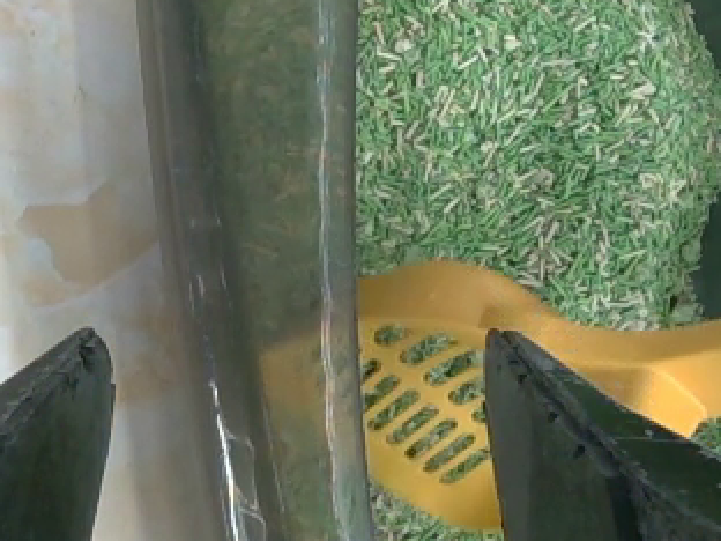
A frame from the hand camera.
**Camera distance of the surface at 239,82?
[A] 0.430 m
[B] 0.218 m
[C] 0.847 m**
B

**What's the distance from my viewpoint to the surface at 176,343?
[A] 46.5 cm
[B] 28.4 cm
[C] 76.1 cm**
B

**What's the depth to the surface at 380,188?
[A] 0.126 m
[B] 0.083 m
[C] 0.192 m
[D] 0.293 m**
D

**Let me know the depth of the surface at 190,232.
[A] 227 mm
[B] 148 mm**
A

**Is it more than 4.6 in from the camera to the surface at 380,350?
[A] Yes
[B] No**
A

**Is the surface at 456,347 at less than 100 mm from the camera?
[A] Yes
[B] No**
B

